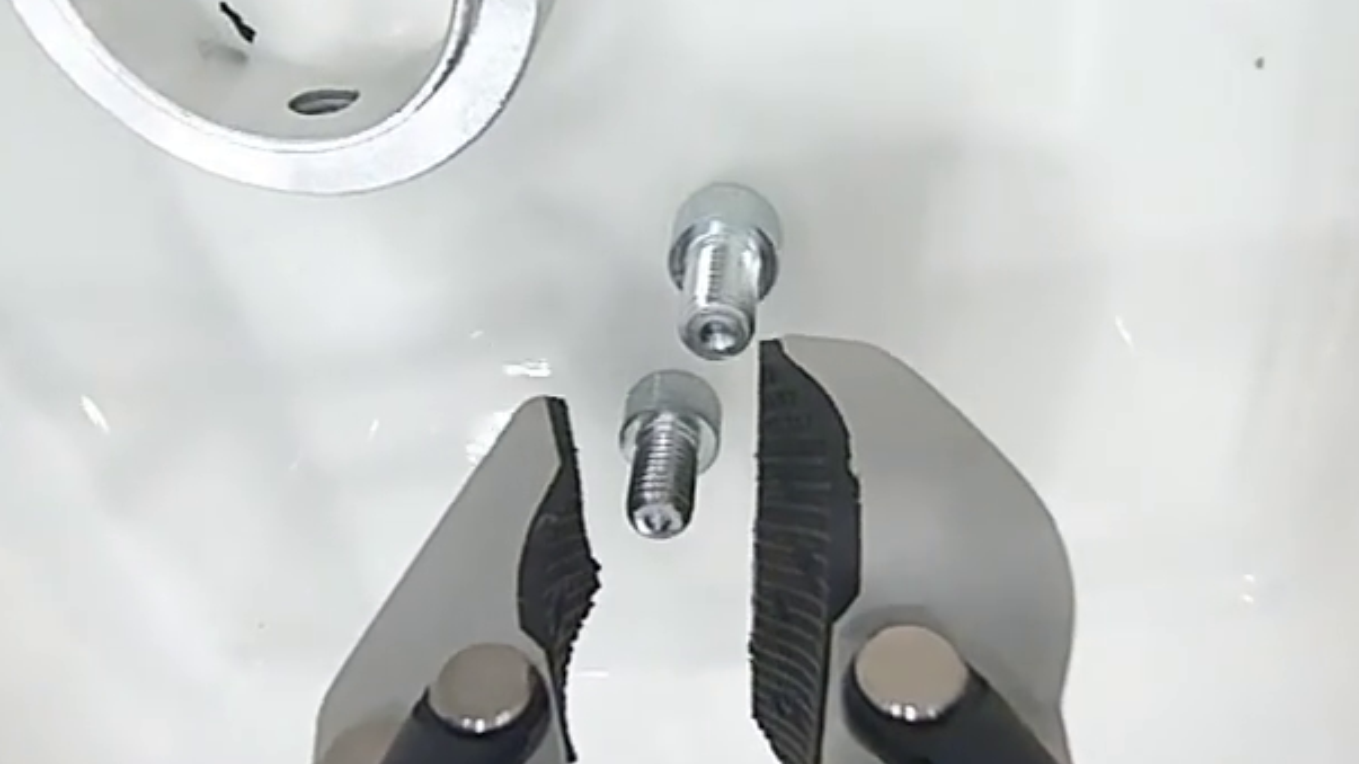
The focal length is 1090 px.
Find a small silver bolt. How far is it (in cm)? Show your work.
Location: (722, 255)
Endpoints: (716, 360), (731, 182)
Size in pixels = √((731 − 716)² + (360 − 182)²) = 179 px
True size ≈ 2.0 cm
Depth = focal length × true size ÷ size in pixels = 1090 × 2.0 ÷ 179 = 12.2 cm
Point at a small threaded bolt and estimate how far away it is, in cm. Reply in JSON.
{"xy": [672, 413], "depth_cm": 13.5}
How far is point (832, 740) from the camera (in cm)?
8.5
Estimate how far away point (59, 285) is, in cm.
13.1
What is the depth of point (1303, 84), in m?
0.111
